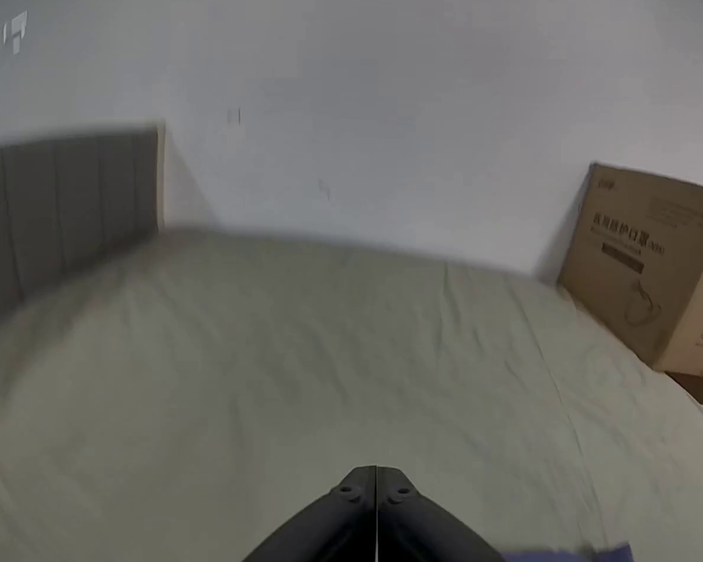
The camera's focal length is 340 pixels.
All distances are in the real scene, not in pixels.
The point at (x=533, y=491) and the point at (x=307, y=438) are 10.4 inches apart.
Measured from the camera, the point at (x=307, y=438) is 13.0 inches away.
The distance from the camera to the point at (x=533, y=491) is 11.1 inches.
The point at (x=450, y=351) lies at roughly 21.2 inches from the camera.
